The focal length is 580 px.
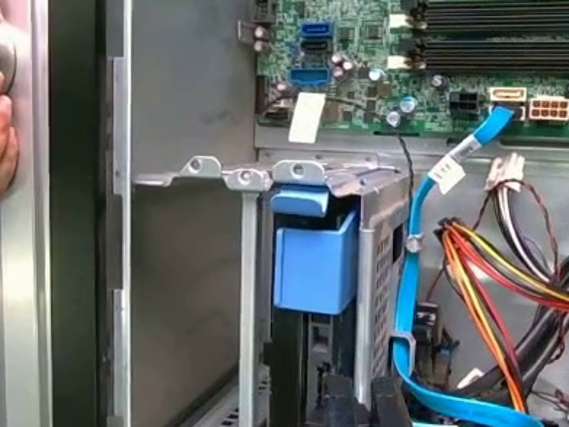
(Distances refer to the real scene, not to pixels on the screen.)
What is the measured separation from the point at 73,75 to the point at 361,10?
17.4 centimetres

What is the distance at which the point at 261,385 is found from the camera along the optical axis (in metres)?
0.212

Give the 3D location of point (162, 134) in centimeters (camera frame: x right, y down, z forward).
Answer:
(-5.4, -3.5, 26.0)

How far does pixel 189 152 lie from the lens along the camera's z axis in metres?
0.281

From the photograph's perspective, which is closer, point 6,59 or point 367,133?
point 367,133

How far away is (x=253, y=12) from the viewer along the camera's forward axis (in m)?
0.321

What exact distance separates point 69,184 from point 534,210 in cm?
22.9

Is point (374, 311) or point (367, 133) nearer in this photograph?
point (374, 311)

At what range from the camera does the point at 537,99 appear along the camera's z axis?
270 mm

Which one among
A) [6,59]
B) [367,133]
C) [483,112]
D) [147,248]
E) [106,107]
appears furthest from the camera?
[6,59]

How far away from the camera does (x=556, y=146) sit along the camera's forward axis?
28.7 cm

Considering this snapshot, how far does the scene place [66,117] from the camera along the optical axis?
0.190m

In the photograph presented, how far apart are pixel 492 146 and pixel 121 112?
0.646 ft

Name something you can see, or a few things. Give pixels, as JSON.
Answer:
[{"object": "blue data cable", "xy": [412, 263]}]

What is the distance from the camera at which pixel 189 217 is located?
0.926ft

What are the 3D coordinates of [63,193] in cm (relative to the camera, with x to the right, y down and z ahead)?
(-7.2, -0.7, 19.4)

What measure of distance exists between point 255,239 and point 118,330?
5.6 centimetres

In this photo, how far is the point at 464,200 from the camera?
1.012 feet
